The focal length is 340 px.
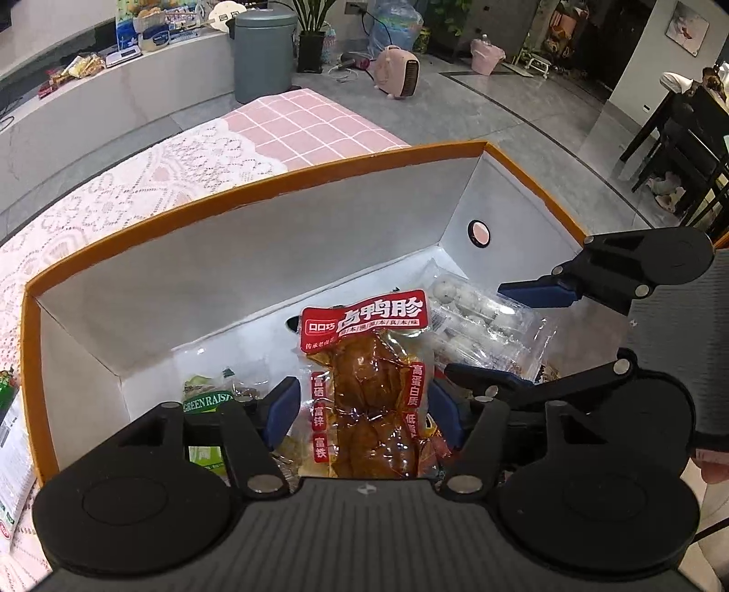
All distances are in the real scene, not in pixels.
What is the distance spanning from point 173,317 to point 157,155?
260 mm

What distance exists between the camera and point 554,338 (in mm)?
193

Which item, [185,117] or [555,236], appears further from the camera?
[185,117]

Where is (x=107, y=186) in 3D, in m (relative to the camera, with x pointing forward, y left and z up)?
(0.281, 0.287, 0.133)

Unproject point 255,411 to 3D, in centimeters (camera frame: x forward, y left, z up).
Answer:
(9.5, 3.3, -3.1)

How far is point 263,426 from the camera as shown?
0.291 feet

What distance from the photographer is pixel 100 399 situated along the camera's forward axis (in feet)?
0.470

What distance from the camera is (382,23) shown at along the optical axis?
4.828 feet

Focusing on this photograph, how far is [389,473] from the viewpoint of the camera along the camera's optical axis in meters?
0.122

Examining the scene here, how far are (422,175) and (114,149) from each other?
133.0 cm

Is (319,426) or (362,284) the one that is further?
(362,284)

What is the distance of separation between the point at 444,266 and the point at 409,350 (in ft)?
0.534

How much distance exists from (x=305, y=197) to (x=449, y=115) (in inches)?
57.80

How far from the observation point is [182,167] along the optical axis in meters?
0.307

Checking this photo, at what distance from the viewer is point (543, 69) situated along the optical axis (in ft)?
7.699

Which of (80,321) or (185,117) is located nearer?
(80,321)

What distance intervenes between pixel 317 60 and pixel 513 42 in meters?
1.924

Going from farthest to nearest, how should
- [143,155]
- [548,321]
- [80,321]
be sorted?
[143,155] → [548,321] → [80,321]

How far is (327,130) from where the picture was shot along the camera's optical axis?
38.0 centimetres

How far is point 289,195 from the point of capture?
0.514 feet

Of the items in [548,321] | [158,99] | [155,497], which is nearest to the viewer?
[155,497]

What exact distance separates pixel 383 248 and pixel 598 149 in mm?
2176

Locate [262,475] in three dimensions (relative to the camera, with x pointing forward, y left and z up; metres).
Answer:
(0.061, 0.021, -0.034)
